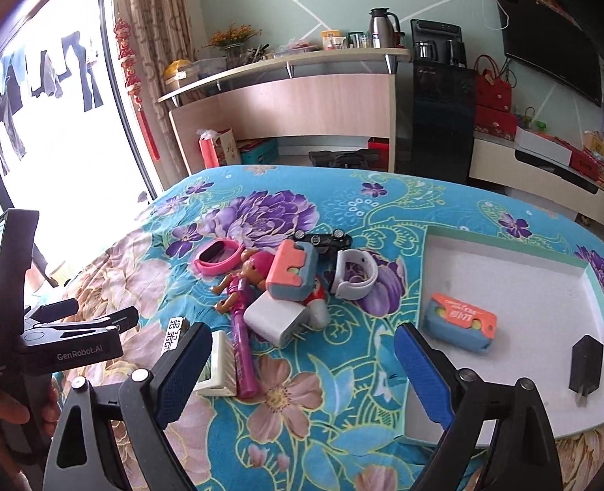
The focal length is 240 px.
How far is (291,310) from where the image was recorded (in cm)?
20.3

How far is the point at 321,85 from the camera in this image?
1194 mm

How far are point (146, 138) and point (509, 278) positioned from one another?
167.6cm

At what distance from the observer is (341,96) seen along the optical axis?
3.937 feet

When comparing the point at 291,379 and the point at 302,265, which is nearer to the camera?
the point at 291,379

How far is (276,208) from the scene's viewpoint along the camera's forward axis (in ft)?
1.242

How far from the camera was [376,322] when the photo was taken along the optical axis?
20.8cm

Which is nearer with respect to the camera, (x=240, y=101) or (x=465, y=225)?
(x=465, y=225)

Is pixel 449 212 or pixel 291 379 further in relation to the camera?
pixel 449 212

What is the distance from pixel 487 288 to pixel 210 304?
307mm

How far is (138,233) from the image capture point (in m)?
0.370

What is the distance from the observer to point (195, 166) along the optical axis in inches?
55.58

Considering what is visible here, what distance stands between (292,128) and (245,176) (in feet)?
3.757

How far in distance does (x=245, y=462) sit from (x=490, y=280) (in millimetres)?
299

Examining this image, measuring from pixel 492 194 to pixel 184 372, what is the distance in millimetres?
488

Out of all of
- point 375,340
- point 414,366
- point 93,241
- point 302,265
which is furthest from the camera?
point 93,241

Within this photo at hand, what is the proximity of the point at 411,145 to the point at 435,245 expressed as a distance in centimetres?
112.3

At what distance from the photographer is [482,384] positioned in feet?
0.183

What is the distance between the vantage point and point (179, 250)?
331 mm

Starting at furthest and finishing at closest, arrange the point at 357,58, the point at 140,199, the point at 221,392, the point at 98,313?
the point at 140,199 > the point at 357,58 > the point at 98,313 > the point at 221,392

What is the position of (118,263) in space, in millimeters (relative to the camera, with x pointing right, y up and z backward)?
(-306, -25, -318)

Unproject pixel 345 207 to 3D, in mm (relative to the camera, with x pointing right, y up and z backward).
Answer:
(63, 56, -349)

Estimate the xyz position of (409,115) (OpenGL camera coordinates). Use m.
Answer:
(0.621, 0.764, -1.157)
